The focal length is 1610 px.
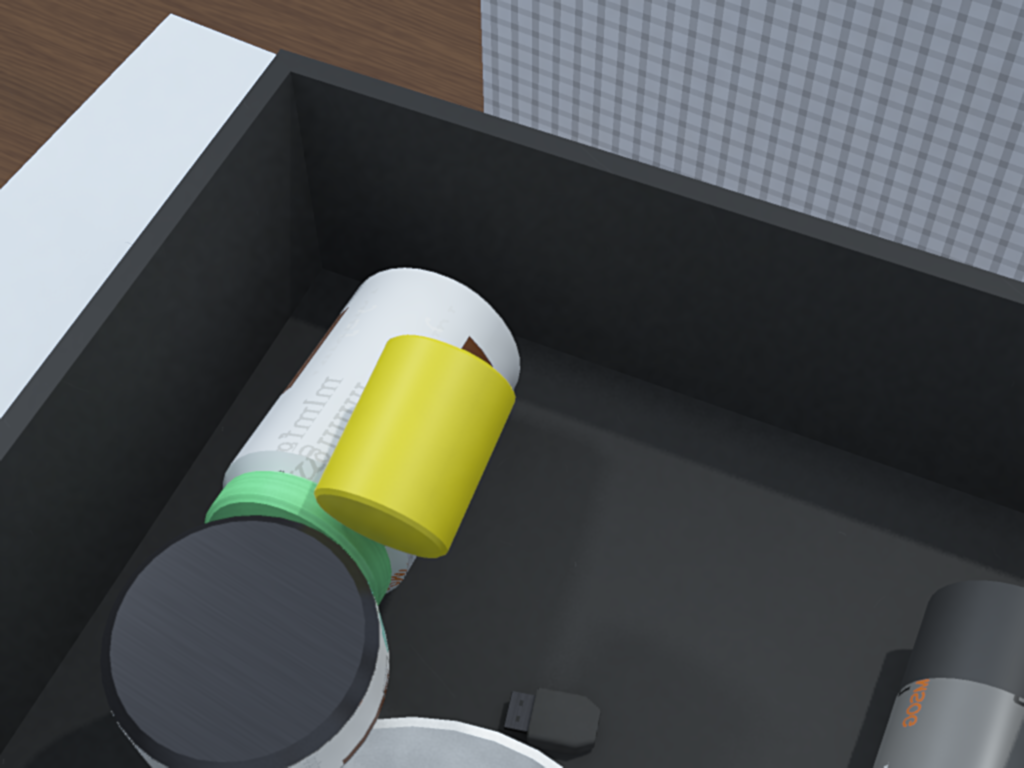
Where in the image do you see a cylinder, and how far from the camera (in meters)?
[416, 445], 0.503 meters

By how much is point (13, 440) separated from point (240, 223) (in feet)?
0.458

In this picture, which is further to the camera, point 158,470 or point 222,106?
point 222,106

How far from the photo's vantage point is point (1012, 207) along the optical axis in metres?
1.080

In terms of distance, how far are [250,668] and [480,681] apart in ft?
0.436

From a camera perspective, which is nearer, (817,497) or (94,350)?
(94,350)

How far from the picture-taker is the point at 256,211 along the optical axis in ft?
2.052

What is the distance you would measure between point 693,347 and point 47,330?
0.907 ft

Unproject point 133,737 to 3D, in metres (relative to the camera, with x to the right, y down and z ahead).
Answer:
(-0.111, 0.104, 0.474)

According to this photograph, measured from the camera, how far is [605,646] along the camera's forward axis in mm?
600

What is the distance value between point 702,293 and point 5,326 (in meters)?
0.302

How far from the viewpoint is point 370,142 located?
2.051 feet

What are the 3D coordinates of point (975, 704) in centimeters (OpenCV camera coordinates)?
(15.0, 10.4, 52.2)

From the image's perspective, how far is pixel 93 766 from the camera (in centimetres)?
57.5

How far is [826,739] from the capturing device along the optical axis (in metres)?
0.578

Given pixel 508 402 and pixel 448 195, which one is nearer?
pixel 508 402

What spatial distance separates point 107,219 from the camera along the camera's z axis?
72.9 centimetres

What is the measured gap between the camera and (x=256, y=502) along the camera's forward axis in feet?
1.766
